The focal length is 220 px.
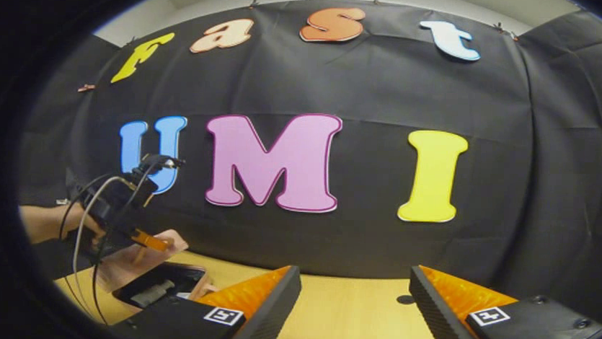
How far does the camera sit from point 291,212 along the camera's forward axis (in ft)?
1.90

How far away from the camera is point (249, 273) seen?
0.66 m

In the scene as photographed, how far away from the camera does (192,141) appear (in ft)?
1.97

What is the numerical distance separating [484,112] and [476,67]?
17.9cm

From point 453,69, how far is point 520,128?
12.32 inches

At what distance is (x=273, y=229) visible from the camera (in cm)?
60.0

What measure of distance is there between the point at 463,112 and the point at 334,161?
1.280 ft

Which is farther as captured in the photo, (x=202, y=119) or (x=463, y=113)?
(x=202, y=119)

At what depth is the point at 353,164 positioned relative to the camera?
52.9 centimetres

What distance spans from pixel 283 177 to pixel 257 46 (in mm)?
463

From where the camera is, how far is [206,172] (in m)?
0.60

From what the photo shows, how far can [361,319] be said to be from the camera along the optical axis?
416 millimetres

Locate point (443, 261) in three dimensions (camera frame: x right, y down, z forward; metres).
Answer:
(0.434, 0.324, 0.518)

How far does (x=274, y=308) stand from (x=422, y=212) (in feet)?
1.79

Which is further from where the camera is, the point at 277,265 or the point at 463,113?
the point at 277,265

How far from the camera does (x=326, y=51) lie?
1.664 feet

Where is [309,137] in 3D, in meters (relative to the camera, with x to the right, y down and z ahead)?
(0.019, -0.090, 0.539)

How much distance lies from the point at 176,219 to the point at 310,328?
600 mm

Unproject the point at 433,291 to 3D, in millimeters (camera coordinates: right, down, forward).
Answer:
(66, 73, 81)

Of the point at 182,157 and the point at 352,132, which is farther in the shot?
the point at 182,157

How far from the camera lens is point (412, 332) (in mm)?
332
